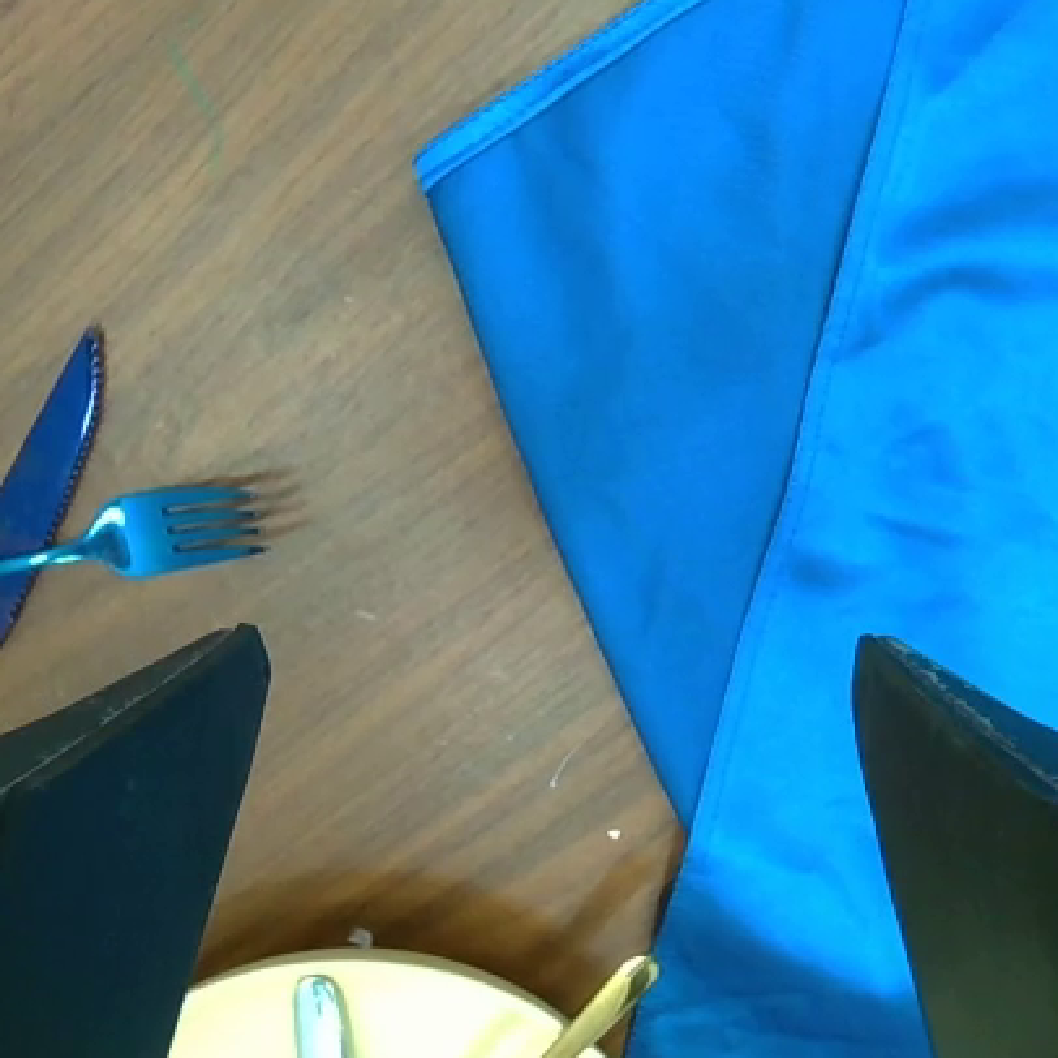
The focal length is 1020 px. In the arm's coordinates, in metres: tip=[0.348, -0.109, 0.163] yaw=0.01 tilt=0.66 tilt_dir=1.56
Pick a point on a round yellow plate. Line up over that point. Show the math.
Round yellow plate: at (441, 1030)
Going straight down, the gripper lands at: (569, 481)
Offset right in the picture: about -0.041 m
Offset up in the picture: about -0.177 m
Picture right, in the arm's axes = (cos(yaw), sin(yaw)) = (cos(0.01), sin(0.01)) = (1.000, 0.010)
Picture up, in the arm's axes = (-sin(yaw), cos(yaw)) = (-0.010, 1.000)
Move = offset right * picture right + offset up * picture up = -0.041 * (1.000, 0.010) + (-0.177) * (-0.010, 1.000) = (-0.039, -0.177) m
New position = tip + move = (0.348, -0.109) + (-0.039, -0.177) = (0.309, -0.286) m
Length of the move = sqrt((-0.039)^2 + (-0.177)^2) = 0.181 m
Lined up to begin with (within 0.02 m)? 0.181 >= 0.02, so no
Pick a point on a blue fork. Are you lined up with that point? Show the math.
Blue fork: at (186, 527)
Going straight down, the gripper lands at: (569, 481)
Offset right in the picture: about -0.109 m
Offset up in the picture: about -0.013 m
Picture right, in the arm's axes = (cos(yaw), sin(yaw)) = (cos(0.01), sin(0.01)) = (1.000, 0.010)
Picture up, in the arm's axes = (-sin(yaw), cos(yaw)) = (-0.010, 1.000)
Move = offset right * picture right + offset up * picture up = -0.109 * (1.000, 0.010) + (-0.013) * (-0.010, 1.000) = (-0.109, -0.014) m
New position = tip + move = (0.348, -0.109) + (-0.109, -0.014) = (0.239, -0.123) m
Length of the move = sqrt((-0.109)^2 + (-0.014)^2) = 0.110 m
Lined up (within 0.02 m)? 0.110 >= 0.02, so no
